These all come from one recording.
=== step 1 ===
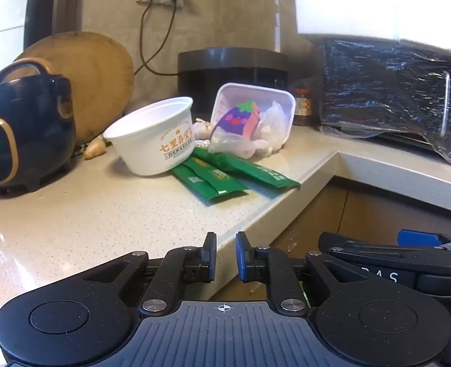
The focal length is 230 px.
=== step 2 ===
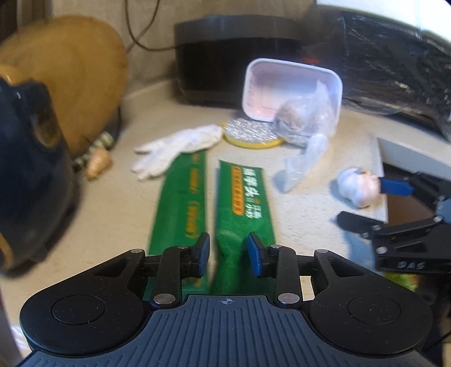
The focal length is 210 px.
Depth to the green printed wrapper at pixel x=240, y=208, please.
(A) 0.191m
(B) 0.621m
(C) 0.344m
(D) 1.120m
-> (A) 0.191m
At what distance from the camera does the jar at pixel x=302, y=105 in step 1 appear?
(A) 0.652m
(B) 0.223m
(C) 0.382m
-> (A) 0.652m
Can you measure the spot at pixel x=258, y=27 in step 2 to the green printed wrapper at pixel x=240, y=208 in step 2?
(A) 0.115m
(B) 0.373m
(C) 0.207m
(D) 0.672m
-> (B) 0.373m
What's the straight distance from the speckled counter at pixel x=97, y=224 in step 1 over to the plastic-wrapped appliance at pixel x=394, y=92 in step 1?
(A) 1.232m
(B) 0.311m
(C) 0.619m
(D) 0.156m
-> (C) 0.619m
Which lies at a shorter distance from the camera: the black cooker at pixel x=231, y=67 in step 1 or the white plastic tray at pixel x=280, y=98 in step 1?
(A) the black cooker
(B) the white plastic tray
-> (B) the white plastic tray
